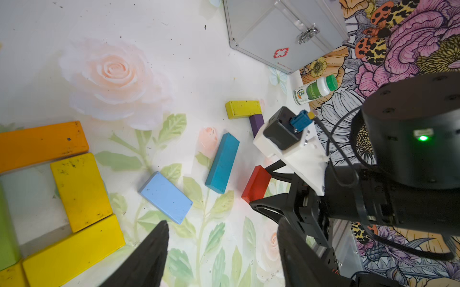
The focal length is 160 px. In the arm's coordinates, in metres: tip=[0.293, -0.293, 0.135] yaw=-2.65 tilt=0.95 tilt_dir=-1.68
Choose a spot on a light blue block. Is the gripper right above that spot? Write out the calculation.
Light blue block: at (165, 197)
Spot straight below the gripper: (161, 209)
Error right in the image ≈ 0.004 m
Error up in the image ≈ 0.012 m
Image right, in the arm's axes = (cos(yaw), sin(yaw)) = (cos(-2.65), sin(-2.65)) = (-0.882, -0.472)
Image up, in the arm's axes = (-sin(yaw), cos(yaw)) = (0.472, -0.882)
Move = error right × image right + error up × image up = 0.004 × (-0.882, -0.472) + 0.012 × (0.472, -0.882) = (0.002, -0.012) m
New position = tip + move = (0.293, -0.293) + (0.002, -0.012) = (0.295, -0.305) m
Distance to move = √(0.002² + (-0.012)²) = 0.012 m
Lined up (within 0.02 m)? 0.012 < 0.02, so yes
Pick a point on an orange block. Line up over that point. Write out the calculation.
Orange block: at (42, 145)
Spot straight below the gripper: (161, 209)
Error right in the image ≈ -0.104 m
Error up in the image ≈ 0.055 m
Image right, in the arm's axes = (cos(yaw), sin(yaw)) = (cos(-2.65), sin(-2.65)) = (-0.882, -0.472)
Image up, in the arm's axes = (-sin(yaw), cos(yaw)) = (0.472, -0.882)
Move = error right × image right + error up × image up = -0.104 × (-0.882, -0.472) + 0.055 × (0.472, -0.882) = (0.118, 0.001) m
New position = tip + move = (0.293, -0.293) + (0.118, 0.001) = (0.411, -0.292) m
Distance to move = √(0.118² + 0.001²) = 0.118 m
Lined up already (within 0.02 m)? 0.118 ≥ 0.02, so no
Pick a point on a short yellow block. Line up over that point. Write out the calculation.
Short yellow block: at (81, 191)
Spot straight below the gripper: (161, 209)
Error right in the image ≈ -0.073 m
Error up in the image ≈ 0.019 m
Image right, in the arm's axes = (cos(yaw), sin(yaw)) = (cos(-2.65), sin(-2.65)) = (-0.882, -0.472)
Image up, in the arm's axes = (-sin(yaw), cos(yaw)) = (0.472, -0.882)
Move = error right × image right + error up × image up = -0.073 × (-0.882, -0.472) + 0.019 × (0.472, -0.882) = (0.073, 0.018) m
New position = tip + move = (0.293, -0.293) + (0.073, 0.018) = (0.366, -0.275) m
Distance to move = √(0.073² + 0.018²) = 0.075 m
Lined up already (within 0.02 m)? 0.075 ≥ 0.02, so no
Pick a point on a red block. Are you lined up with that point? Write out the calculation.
Red block: at (254, 183)
Spot straight below the gripper: (161, 209)
Error right in the image ≈ 0.139 m
Error up in the image ≈ 0.027 m
Image right, in the arm's axes = (cos(yaw), sin(yaw)) = (cos(-2.65), sin(-2.65)) = (-0.882, -0.472)
Image up, in the arm's axes = (-sin(yaw), cos(yaw)) = (0.472, -0.882)
Move = error right × image right + error up × image up = 0.139 × (-0.882, -0.472) + 0.027 × (0.472, -0.882) = (-0.110, -0.089) m
New position = tip + move = (0.293, -0.293) + (-0.110, -0.089) = (0.183, -0.382) m
Distance to move = √((-0.110)² + (-0.089)²) = 0.141 m
Lined up (within 0.02 m)? 0.141 ≥ 0.02, so no
